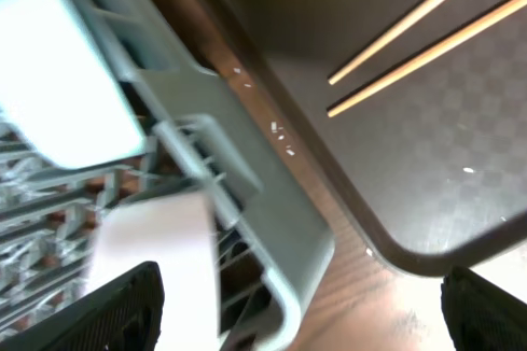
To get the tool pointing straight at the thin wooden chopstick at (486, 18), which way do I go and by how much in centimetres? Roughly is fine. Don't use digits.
Twelve centimetres right, then five centimetres up
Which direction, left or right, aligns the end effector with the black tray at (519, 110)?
Right
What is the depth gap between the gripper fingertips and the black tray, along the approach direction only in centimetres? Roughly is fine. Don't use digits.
Fifteen centimetres
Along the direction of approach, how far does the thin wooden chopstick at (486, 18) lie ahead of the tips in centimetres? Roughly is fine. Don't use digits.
Seventeen centimetres
